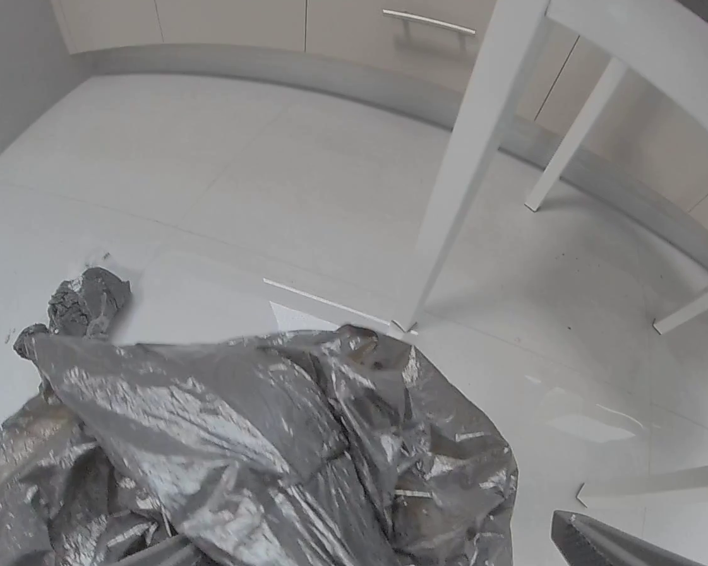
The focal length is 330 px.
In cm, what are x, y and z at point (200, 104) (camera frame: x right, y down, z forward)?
(-34.5, -40.9, 68.7)

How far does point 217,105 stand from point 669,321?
38.98 inches

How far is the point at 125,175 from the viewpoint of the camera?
1.818 feet

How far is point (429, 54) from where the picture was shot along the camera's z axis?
53.2 centimetres

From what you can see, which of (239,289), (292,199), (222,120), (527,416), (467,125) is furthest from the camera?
(222,120)

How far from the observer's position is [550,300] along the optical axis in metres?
0.455

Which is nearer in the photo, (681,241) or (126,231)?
(126,231)

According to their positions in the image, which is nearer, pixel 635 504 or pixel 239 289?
pixel 635 504

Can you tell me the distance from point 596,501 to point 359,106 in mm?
821

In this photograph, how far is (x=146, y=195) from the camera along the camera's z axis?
525 mm

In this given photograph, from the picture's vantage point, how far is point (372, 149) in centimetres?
61.2

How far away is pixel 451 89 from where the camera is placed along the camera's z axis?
0.566 meters

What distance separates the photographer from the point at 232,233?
48.2 centimetres

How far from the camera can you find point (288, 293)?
1.409 feet

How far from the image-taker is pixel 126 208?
0.507 meters

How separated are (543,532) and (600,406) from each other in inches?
7.92

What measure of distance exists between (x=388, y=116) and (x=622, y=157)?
1.553 ft

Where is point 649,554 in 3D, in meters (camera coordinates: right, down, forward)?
(0.063, 0.055, 0.036)

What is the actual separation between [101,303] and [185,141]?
0.391 metres

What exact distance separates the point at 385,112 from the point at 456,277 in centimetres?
44.1

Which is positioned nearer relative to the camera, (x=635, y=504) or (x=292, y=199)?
(x=635, y=504)

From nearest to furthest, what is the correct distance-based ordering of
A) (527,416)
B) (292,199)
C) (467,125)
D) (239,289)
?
(467,125)
(527,416)
(239,289)
(292,199)

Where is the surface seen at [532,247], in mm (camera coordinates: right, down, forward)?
(297, -70, 511)
